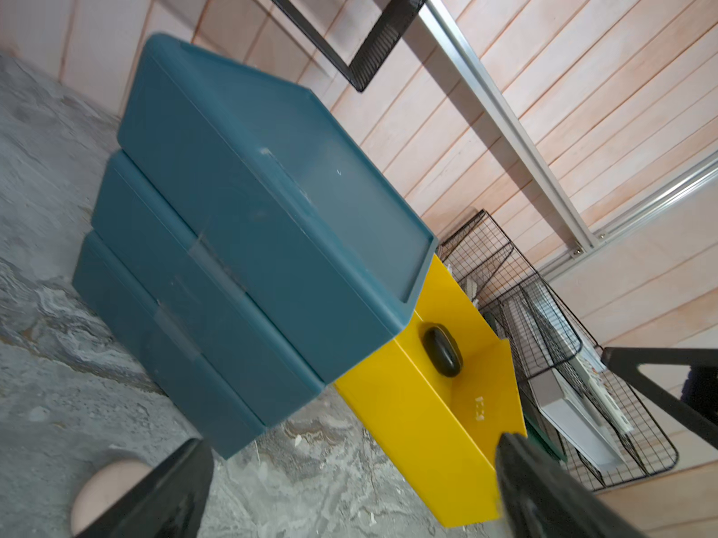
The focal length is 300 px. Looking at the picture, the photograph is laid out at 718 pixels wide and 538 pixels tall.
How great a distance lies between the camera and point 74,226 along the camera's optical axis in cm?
29.7

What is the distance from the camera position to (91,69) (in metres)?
0.413

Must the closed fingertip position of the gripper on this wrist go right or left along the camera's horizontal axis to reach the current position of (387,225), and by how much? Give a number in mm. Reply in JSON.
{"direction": "right", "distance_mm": 24}

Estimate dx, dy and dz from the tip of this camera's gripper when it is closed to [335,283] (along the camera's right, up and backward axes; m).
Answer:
(-0.011, 0.045, -0.071)

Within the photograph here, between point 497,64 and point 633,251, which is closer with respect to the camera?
point 497,64

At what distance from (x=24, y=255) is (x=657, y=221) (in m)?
1.066

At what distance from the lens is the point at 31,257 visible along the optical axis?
0.258 meters

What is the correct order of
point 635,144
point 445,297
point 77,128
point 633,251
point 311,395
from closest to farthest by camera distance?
point 311,395 < point 445,297 < point 77,128 < point 635,144 < point 633,251

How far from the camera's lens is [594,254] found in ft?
2.505

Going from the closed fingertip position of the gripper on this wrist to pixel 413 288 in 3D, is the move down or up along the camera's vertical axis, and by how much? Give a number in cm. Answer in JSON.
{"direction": "up", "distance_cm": 4.1}

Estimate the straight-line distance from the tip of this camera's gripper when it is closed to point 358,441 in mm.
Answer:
317

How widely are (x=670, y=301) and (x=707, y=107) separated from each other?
360 mm

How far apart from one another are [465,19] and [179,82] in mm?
464

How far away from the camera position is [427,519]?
0.375 meters

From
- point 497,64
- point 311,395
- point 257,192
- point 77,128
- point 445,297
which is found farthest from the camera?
point 497,64

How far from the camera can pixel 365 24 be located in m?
0.440

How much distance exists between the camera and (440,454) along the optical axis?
18.1 cm

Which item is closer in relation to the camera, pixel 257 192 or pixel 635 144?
pixel 257 192

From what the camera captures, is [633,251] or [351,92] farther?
[633,251]

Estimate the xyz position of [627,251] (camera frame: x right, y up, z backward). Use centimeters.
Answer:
(63.1, 3.8, -72.1)

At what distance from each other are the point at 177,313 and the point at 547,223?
79.8 cm

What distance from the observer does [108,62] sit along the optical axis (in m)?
0.412

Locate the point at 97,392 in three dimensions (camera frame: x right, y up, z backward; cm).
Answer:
(-20.8, -9.2, -23.4)

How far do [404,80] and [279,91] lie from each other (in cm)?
32.3

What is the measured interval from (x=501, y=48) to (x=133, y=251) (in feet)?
1.871

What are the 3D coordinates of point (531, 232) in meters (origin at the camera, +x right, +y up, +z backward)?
(0.427, 0.083, -0.754)

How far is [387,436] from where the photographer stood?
190 millimetres
